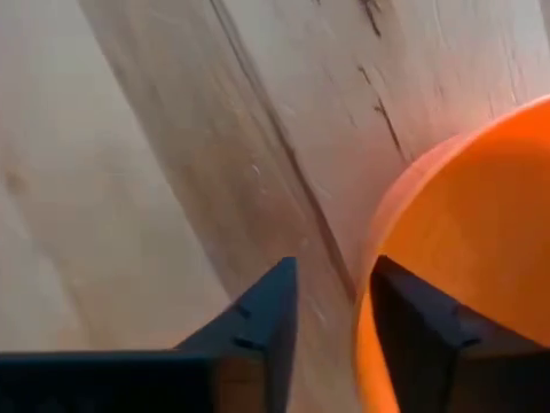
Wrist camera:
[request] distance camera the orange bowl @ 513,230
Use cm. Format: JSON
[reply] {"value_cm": 11.8}
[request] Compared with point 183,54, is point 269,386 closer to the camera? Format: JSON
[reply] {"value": true}
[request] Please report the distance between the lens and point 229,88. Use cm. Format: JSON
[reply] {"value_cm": 11.9}
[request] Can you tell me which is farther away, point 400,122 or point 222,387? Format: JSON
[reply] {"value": "point 400,122"}
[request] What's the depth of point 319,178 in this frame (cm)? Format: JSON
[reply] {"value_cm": 12.3}
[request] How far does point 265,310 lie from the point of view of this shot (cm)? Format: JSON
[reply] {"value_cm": 7.1}
